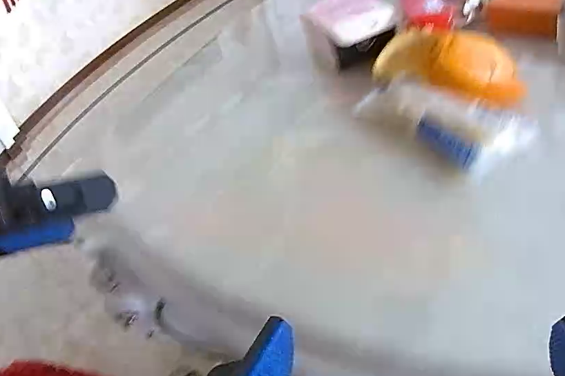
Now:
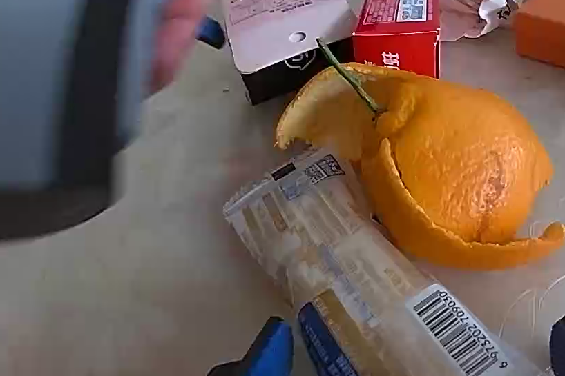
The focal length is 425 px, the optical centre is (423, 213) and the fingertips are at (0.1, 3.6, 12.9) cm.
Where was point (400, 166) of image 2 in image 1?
[450, 62]
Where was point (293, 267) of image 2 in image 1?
[409, 113]
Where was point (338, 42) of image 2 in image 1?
[392, 28]
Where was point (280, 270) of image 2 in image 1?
[401, 117]
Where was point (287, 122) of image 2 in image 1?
[378, 64]
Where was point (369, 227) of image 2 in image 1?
[440, 91]
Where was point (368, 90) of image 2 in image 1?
[426, 38]
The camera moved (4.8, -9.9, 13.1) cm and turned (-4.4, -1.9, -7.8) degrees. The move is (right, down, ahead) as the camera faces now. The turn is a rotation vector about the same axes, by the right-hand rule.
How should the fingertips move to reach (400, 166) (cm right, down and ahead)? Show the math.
In image 1: (450, 62)
Lens distortion: too large to triangulate
Depth by eye: about 12.1 cm
Right of the camera = (x - centre x) * depth / focal length = (400 - 423) * 12.1 / 425 = -0.7 cm
Down from the camera = (y - centre y) * depth / focal length = (166 - 213) * 12.1 / 425 = -1.3 cm
From the fingertips = (right, down, depth) - fingertips = (-0.7, -1.3, 12.1) - (0.1, 3.6, 12.9) = (-0.8, -4.9, -0.8) cm
If I closed now, would that point be between the fingertips? no
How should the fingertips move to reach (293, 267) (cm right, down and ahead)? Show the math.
In image 1: (409, 113)
Lens distortion: small
Corrected for the turn = (409, 113) rotated by (4.4, 1.9, 7.8) degrees = (439, 78)
Shift in y = 78 - 267 = -189 px
Pixels from centre = 78 - 213 = -135 px
Depth = (focal length * move down - pixels from centre * move ahead) / shift = (425 * (-9.9) - (-135) * 13.1) / (-189) = (-4207.5 - (-1768.5)) / (-189) = -2439 / (-189) = 12.9 cm
Right of the camera: about -4.1 cm
Down from the camera: about 1.7 cm
From the fingertips = (right, down, depth) - fingertips = (-4.1, 1.7, 12.9) - (0.1, 3.6, 12.9) = (-4.2, -1.9, 0.0) cm
If I closed now, would that point be between the fingertips? no
